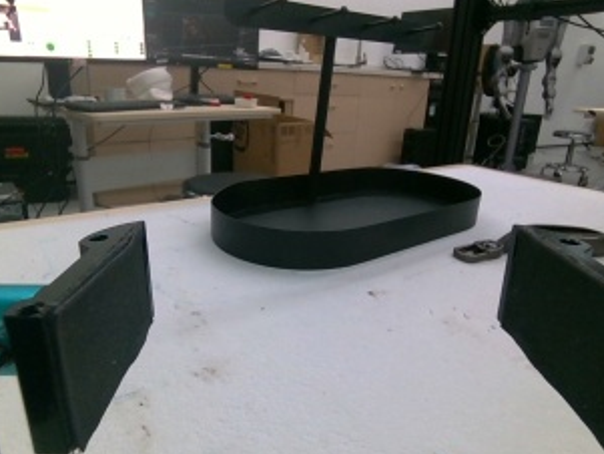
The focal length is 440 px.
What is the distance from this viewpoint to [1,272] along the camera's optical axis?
29.8cm

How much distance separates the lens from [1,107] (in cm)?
225.3

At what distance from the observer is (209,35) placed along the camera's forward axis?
186.5 centimetres

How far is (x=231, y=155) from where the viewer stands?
2.42 m

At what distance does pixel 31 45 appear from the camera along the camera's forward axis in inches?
57.13

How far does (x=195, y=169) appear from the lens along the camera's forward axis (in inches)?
85.60

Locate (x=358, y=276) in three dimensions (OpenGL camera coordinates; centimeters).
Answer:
(4.2, -3.7, -32.9)

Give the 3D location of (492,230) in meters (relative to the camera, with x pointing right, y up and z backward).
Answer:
(0.194, -0.003, -0.453)

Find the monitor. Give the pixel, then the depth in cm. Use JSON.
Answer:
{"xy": [47, 17], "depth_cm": 145.1}

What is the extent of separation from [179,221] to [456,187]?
12.21 inches

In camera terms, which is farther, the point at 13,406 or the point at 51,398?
the point at 13,406

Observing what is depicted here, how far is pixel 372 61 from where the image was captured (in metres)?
3.14

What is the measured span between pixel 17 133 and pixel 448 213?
2172mm

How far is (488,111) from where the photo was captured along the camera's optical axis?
3.14 metres

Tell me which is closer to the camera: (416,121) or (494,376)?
(494,376)

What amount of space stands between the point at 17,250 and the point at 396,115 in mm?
3120

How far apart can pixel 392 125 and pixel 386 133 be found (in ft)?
0.25

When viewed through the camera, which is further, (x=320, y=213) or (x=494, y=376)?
(x=320, y=213)
